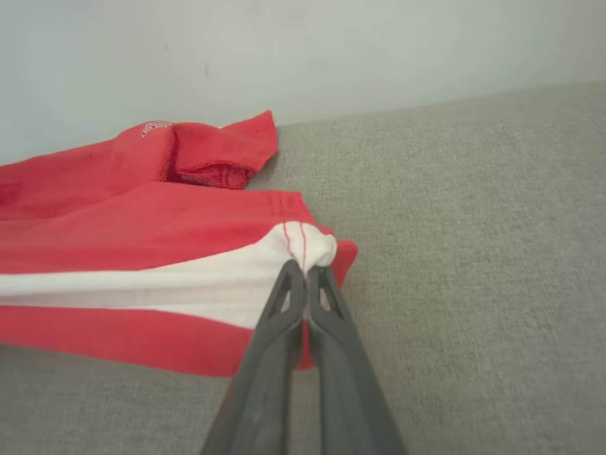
1. Please tell me the depth of the pale wall near x=318, y=41 as seen from the camera. Measure in centimeters.
around 38.7 cm
2. What distance is pixel x=351, y=179 from the camera at in centimeters?
around 22.8 cm
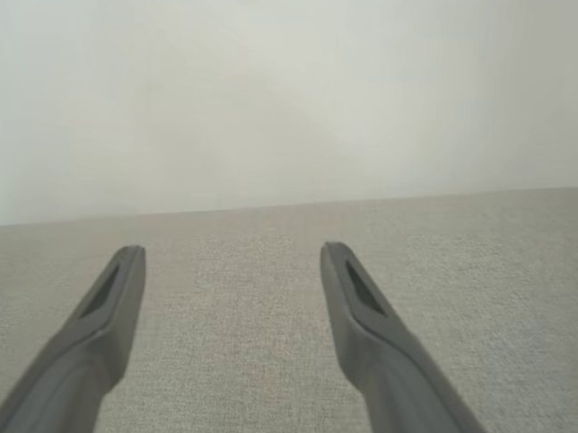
3. Please tell me the depth of pixel x=127, y=156 as seen from the camera. Measure in centimeters.
around 61.1 cm
4. What distance is pixel x=254, y=239 from the camera at in centimeters?
around 38.4 cm
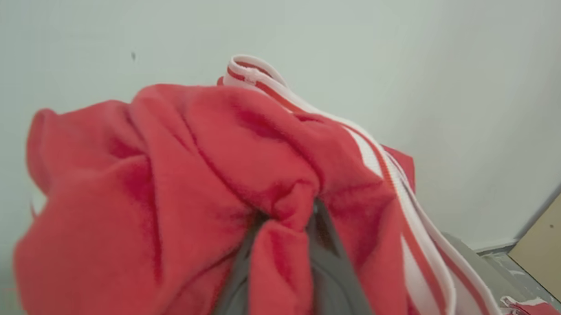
5. Please tell me the depth of pixel x=62, y=41 as seen from the camera. Measure in centimeters.
around 39.4 cm
6. What distance is pixel x=8, y=236 from the camera at in centimeters?
around 44.7 cm
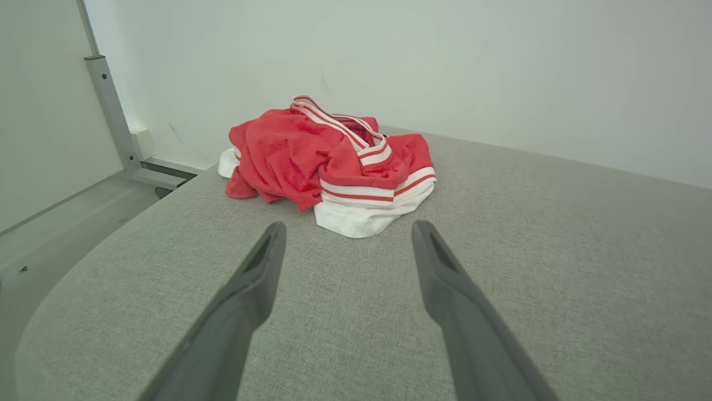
7. Please tell me the depth of the screwed metal post near x=108, y=100 as seen from the camera. Measure in centimeters.
around 75.8 cm
8. What distance is pixel x=571, y=342 from the camera at in centimeters?
around 19.9 cm
